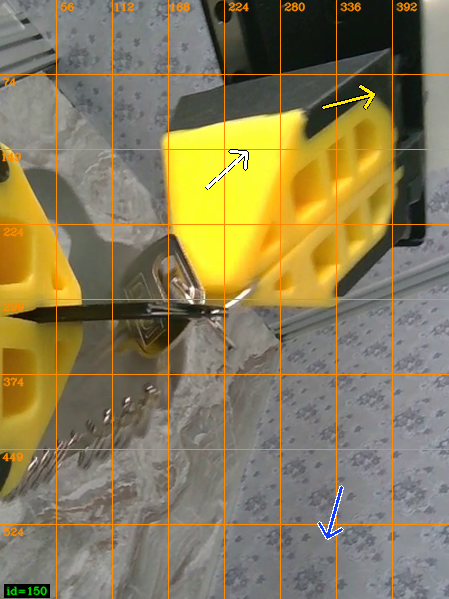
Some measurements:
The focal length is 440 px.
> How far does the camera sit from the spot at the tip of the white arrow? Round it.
approximately 9 cm
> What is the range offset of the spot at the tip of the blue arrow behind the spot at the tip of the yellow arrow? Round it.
approximately 49 cm
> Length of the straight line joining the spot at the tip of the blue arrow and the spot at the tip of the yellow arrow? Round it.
approximately 62 cm
